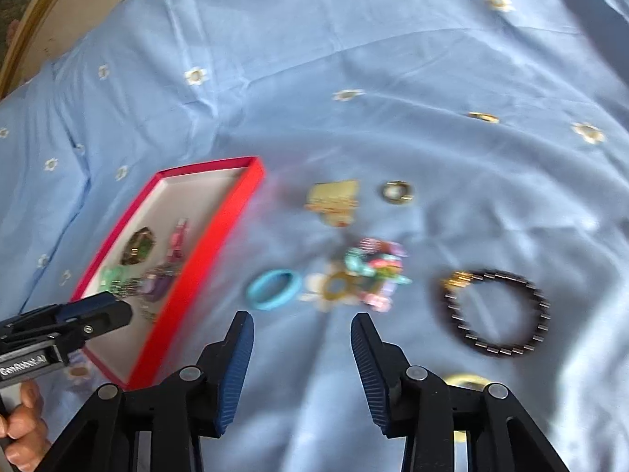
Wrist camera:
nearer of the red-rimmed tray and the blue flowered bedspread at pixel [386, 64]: red-rimmed tray
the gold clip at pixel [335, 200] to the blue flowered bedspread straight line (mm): 297
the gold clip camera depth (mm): 224
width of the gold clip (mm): 44
